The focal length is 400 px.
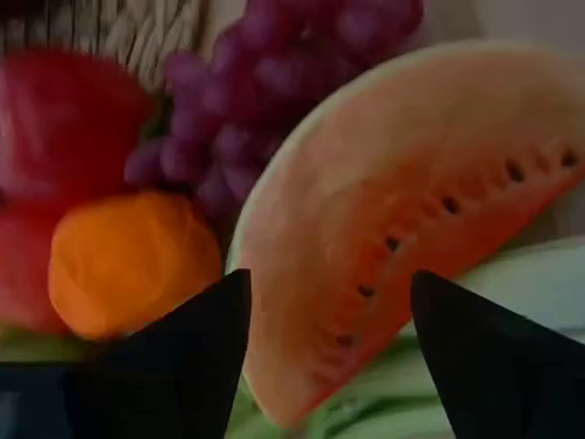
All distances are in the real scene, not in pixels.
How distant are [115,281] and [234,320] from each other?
0.295 ft

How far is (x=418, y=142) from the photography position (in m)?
0.124

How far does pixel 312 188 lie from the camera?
0.419ft

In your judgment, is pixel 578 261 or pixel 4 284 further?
pixel 4 284

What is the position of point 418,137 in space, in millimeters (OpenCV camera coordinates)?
(40, -26, 124)

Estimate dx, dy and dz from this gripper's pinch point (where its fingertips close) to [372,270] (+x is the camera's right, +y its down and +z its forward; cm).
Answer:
(1.3, -0.4, 2.0)

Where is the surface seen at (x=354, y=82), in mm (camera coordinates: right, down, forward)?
(20, -44, 125)

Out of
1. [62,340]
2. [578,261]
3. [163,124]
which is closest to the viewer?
[578,261]

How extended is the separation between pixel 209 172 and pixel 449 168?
0.096 m

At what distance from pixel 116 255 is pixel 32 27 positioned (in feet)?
0.744

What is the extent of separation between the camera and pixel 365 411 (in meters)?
0.148

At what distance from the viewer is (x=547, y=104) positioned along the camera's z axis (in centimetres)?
11.9

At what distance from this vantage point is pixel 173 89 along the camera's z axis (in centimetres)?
16.7

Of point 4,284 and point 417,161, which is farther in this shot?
point 4,284

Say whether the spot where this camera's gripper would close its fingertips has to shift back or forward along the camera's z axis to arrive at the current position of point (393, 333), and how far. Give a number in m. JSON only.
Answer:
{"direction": "forward", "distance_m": 0.021}

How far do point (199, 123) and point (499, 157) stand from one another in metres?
0.110

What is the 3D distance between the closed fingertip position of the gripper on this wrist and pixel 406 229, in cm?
3.4

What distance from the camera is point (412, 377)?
0.455 ft

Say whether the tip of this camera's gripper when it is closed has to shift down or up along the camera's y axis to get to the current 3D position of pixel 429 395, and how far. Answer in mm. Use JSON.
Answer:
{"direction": "down", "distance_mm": 42}

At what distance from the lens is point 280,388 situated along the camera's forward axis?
0.132 meters

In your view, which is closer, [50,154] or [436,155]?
[436,155]

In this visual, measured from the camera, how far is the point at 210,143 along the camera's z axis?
0.532ft

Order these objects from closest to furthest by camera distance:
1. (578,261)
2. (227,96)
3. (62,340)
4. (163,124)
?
1. (578,261)
2. (227,96)
3. (163,124)
4. (62,340)

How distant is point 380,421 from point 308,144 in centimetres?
10.6

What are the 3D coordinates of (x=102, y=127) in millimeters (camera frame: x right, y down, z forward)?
(-83, -40, 174)

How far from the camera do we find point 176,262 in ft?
0.529

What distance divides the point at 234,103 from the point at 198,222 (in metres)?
0.057
